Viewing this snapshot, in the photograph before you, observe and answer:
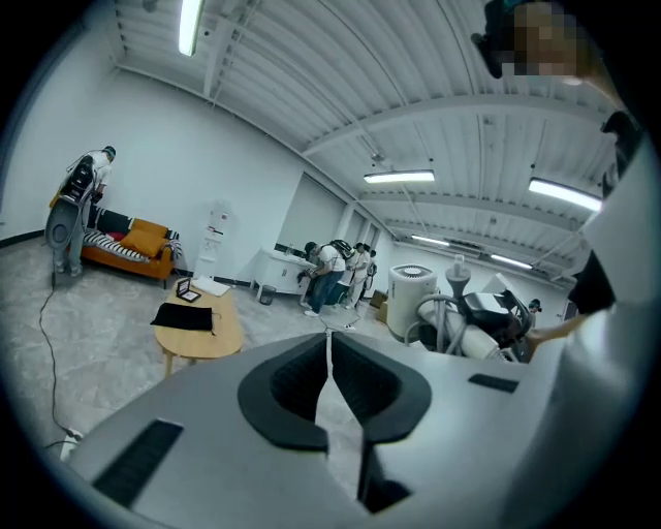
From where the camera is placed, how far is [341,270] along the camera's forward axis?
2440 mm

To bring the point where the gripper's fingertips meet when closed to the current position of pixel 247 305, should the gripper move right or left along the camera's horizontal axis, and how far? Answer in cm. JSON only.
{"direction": "left", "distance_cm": 115.1}

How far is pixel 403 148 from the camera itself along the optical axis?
179.0 cm

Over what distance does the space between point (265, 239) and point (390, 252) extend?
430.9cm

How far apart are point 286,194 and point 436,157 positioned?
247.7 cm

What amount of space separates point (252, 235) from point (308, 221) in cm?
126.3

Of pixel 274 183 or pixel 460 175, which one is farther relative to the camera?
pixel 274 183

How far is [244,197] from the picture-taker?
7.300 ft

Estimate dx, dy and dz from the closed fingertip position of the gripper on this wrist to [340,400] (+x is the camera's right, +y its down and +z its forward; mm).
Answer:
(84, 1095, 911)

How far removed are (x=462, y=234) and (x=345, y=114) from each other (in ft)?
12.858

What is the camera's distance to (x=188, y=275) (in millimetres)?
1917

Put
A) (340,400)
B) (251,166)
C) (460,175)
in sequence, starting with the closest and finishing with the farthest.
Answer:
(340,400) < (460,175) < (251,166)

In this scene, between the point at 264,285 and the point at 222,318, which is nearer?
the point at 222,318

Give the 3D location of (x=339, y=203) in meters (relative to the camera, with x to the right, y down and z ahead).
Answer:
(0.255, -1.421, 3.782)

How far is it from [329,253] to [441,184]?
2.227 meters

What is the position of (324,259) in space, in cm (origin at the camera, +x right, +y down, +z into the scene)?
(-6.5, 0.1, 237.2)

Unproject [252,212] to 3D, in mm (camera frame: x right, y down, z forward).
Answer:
(-1261, -783, 2378)

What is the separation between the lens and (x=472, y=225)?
2.827 m

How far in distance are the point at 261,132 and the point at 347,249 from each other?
8.019 feet

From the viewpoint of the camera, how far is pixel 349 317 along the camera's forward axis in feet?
9.962

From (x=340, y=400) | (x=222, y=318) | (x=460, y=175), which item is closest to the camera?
(x=222, y=318)

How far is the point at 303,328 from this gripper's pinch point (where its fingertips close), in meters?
2.124

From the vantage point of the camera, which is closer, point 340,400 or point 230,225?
point 340,400

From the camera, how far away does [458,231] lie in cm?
343.1

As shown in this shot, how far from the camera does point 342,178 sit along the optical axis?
3236mm

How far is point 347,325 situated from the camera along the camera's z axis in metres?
2.537

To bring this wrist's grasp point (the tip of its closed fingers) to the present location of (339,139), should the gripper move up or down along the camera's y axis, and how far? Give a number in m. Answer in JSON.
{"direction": "up", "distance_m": 1.744}
